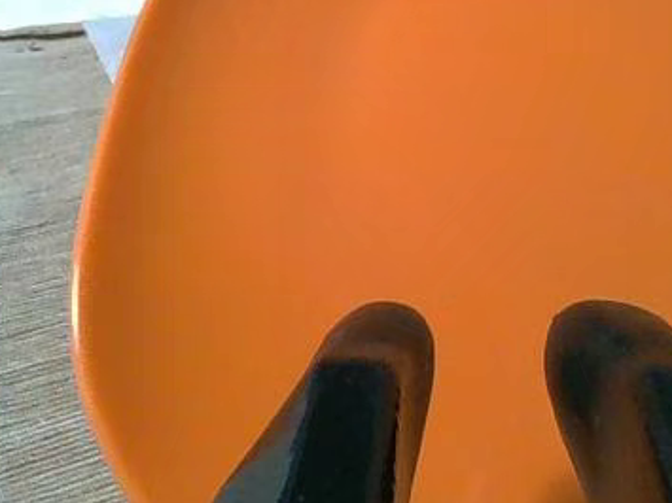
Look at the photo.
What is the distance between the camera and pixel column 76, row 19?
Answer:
The camera is 28.9 cm from pixel column 76, row 19.
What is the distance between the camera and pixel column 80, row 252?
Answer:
The camera is 14.9 cm from pixel column 80, row 252.
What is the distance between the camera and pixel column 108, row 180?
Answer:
The camera is 15.3 cm from pixel column 108, row 180.
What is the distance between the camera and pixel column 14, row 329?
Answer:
The camera is 17.4 cm from pixel column 14, row 329.
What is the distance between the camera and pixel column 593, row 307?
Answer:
The camera is 9.3 cm from pixel column 593, row 307.
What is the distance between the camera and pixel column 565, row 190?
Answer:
The camera is 14.0 cm from pixel column 565, row 190.
